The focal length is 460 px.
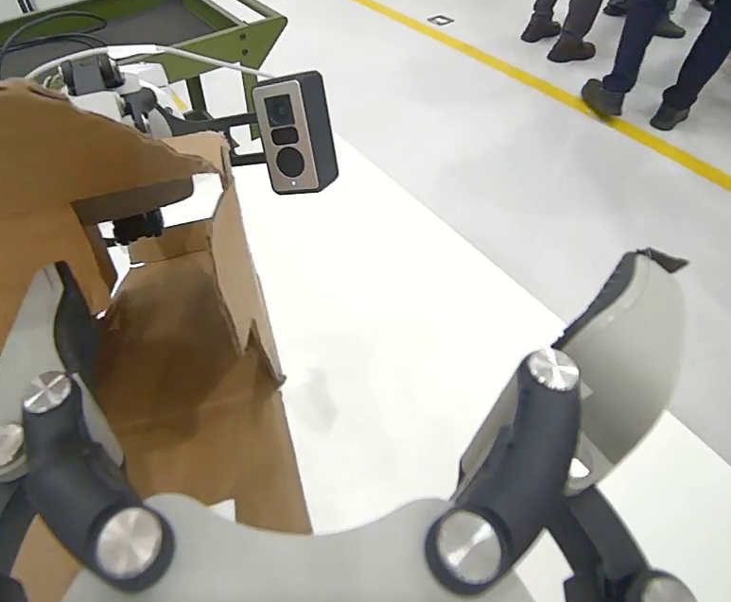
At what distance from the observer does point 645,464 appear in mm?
492

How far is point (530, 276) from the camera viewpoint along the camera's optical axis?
1380mm

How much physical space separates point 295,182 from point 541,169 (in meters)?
1.594

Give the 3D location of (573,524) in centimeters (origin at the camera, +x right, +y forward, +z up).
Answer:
(3.6, 8.8, -3.9)

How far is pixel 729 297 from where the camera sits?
1358 mm

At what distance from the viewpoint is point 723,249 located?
1456 mm

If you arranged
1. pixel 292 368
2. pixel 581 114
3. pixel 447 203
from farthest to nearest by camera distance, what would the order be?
pixel 581 114
pixel 447 203
pixel 292 368

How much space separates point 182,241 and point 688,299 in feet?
4.960

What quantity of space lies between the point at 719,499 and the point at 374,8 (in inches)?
107.43

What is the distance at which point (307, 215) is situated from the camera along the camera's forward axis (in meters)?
0.665

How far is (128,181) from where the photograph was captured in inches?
4.15

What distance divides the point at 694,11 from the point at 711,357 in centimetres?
240.6

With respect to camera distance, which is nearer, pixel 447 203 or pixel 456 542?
pixel 456 542

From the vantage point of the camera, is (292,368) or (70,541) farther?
(292,368)

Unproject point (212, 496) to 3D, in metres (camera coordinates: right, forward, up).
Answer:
(-0.045, 0.134, -0.056)

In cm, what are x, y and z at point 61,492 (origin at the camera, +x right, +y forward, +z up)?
(-4.5, 6.5, -2.8)

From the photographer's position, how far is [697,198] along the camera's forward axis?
1583 millimetres

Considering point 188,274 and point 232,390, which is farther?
point 188,274

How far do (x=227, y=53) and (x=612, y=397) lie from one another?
0.781m

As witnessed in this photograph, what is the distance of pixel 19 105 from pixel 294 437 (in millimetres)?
463

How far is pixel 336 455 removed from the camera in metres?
0.486

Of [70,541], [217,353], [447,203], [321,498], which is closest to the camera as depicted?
[70,541]

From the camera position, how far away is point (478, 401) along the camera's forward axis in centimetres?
52.3
